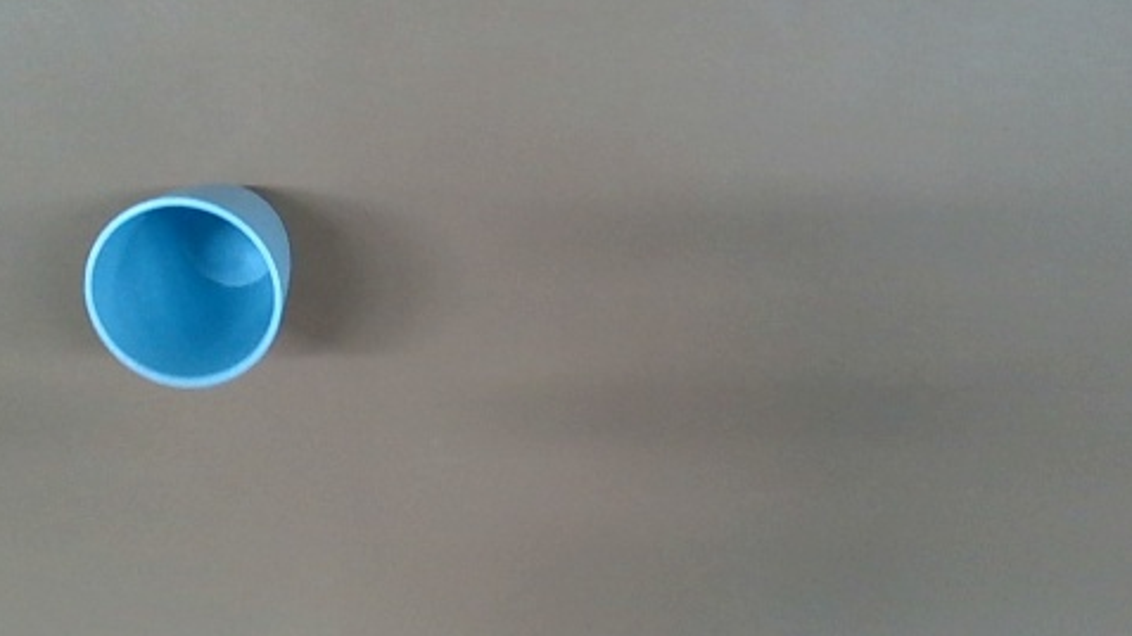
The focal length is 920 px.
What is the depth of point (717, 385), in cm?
49.9
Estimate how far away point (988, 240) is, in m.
0.475
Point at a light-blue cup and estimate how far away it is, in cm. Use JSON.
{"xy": [186, 278], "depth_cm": 45.8}
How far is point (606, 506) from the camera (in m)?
0.522
